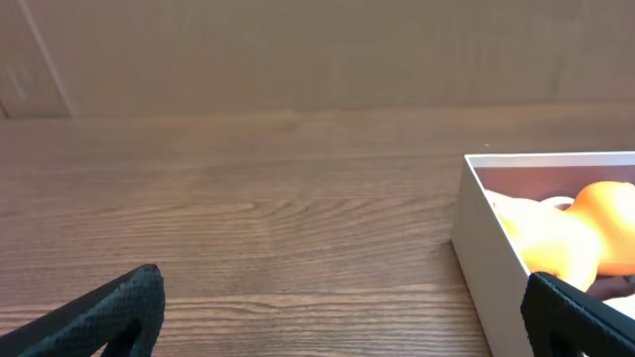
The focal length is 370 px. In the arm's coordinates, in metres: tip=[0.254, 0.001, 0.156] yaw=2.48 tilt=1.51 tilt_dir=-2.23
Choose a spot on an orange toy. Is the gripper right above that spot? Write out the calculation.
Orange toy: at (603, 237)
Spot straight below the gripper: below the picture
Offset right in the picture ≈ 0.179 m
Offset up in the picture ≈ 0.127 m
Picture right, in the arm's axes = (cos(yaw), sin(yaw)) = (cos(2.48), sin(2.48)) = (-0.789, 0.614)
Picture up, in the arm's axes = (-sin(yaw), cos(yaw)) = (-0.614, -0.789)
Move = offset right * picture right + offset up * picture up = 0.179 * (-0.789, 0.614) + 0.127 * (-0.614, -0.789) = (-0.219, 0.010) m
New position = tip + move = (0.254, 0.001) + (-0.219, 0.010) = (0.035, 0.011) m
Distance to move = sqrt((-0.219)^2 + 0.010^2) = 0.219 m
Lined up (within 0.02 m)? 0.219 >= 0.02, so no
